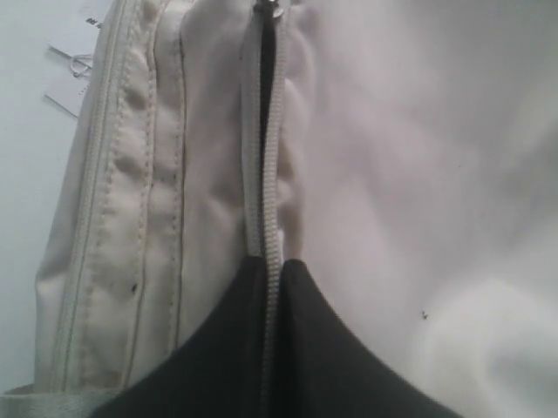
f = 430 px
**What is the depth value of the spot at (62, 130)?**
Roughly 28.0cm.

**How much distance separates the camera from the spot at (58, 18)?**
Roughly 30.8cm.

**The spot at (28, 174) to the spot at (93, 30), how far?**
Roughly 11.4cm.

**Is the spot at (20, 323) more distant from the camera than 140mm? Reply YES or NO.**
YES.

